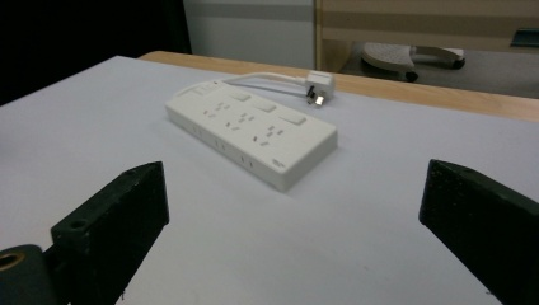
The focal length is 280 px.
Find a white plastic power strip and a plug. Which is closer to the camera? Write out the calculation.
White plastic power strip: at (276, 140), depth ≈ 27.6 cm
Plug: at (320, 80), depth ≈ 34.9 cm
Compare the depths: 27.6 < 34.9
Answer: white plastic power strip
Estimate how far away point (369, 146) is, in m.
0.291
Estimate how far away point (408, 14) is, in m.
1.239
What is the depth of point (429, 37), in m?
1.253
